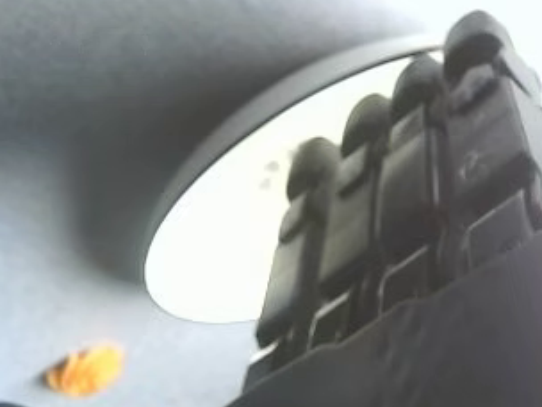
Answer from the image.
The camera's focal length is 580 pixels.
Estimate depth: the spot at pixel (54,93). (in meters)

about 0.179 meters

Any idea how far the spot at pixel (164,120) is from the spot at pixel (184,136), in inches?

about 0.5 inches

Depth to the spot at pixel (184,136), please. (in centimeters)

about 21.9 centimeters

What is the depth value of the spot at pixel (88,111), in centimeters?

about 19.0 centimeters

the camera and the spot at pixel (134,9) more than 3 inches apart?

yes

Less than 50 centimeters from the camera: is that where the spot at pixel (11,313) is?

yes

